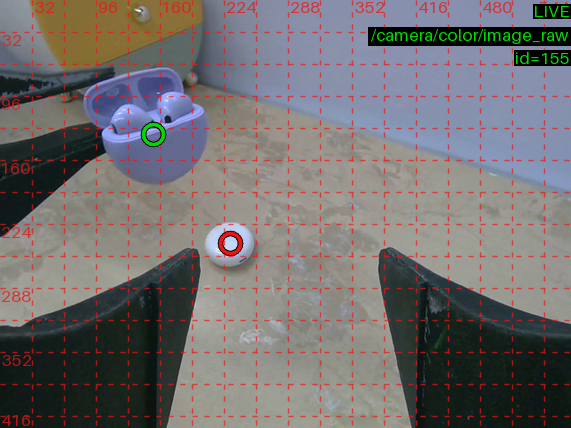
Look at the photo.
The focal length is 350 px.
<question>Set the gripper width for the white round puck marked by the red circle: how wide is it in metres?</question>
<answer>0.047 m</answer>
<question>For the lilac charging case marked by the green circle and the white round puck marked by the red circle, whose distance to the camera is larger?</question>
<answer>The white round puck</answer>
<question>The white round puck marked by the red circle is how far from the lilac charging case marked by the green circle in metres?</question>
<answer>0.204 m</answer>
